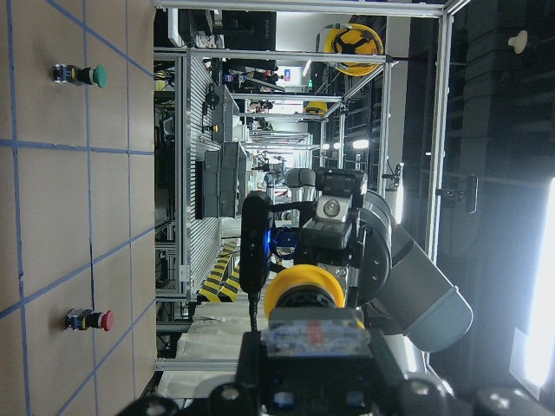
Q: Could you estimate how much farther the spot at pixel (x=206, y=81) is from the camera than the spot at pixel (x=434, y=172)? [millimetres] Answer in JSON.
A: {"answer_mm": 679}
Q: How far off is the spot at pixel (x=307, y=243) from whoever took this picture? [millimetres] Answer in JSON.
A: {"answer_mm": 277}
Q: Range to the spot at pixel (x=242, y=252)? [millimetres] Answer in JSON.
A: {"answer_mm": 337}
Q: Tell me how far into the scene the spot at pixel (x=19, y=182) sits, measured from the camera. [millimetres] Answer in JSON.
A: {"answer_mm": 588}
